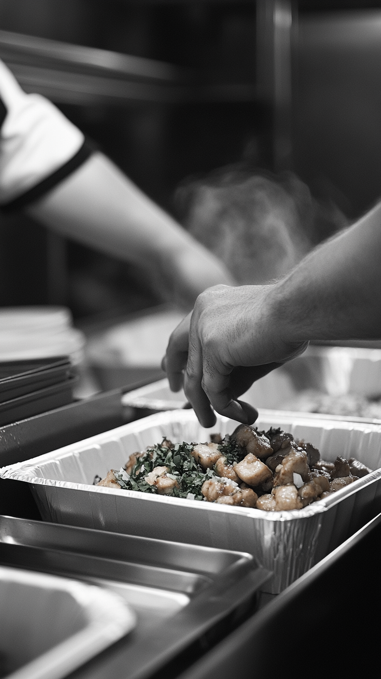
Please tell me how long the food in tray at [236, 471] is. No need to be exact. It measures roughly 26 cm.
